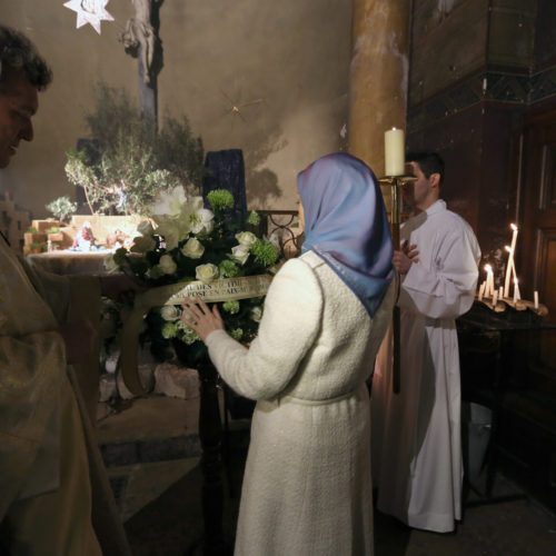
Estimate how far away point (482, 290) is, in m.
3.399
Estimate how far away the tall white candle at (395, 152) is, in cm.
184.9
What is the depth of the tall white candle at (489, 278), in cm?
338.1
